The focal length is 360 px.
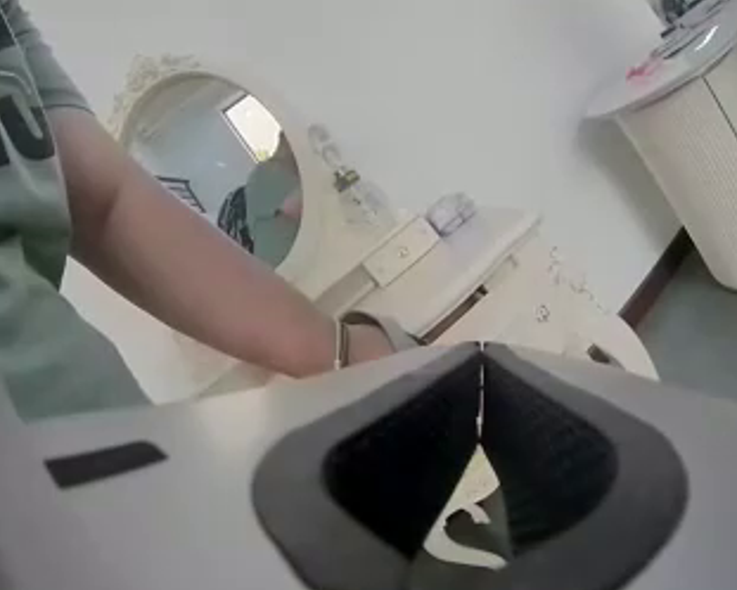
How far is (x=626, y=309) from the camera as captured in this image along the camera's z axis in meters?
1.12

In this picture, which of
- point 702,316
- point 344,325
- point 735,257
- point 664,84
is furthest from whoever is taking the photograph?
point 702,316

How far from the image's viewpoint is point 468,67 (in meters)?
0.90

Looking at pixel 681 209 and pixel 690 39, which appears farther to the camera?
pixel 681 209

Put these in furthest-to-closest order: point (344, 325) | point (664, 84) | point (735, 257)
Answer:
point (735, 257)
point (664, 84)
point (344, 325)

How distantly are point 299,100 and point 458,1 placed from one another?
61.5 cm

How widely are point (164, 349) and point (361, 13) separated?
3.580 ft

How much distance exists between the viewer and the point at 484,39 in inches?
34.96

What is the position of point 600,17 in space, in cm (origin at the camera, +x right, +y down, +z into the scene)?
(86.4, -103.7, 89.7)

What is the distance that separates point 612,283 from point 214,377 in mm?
1221

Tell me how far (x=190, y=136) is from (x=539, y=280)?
37.19 inches

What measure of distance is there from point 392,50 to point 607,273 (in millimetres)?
1034

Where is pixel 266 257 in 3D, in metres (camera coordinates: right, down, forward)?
(-0.270, -0.092, 0.988)

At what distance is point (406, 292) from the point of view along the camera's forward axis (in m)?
0.72

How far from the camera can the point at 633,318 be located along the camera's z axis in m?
1.13

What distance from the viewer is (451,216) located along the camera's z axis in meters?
0.79

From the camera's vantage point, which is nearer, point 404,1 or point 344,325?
point 344,325

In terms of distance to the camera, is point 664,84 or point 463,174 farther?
point 463,174

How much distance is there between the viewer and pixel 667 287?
1.11 m

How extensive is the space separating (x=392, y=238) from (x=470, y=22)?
75.4 cm

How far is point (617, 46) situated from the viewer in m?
0.92

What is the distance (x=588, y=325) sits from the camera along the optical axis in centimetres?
58.9

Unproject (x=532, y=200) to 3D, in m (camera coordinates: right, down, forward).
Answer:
(0.493, -0.272, 0.994)
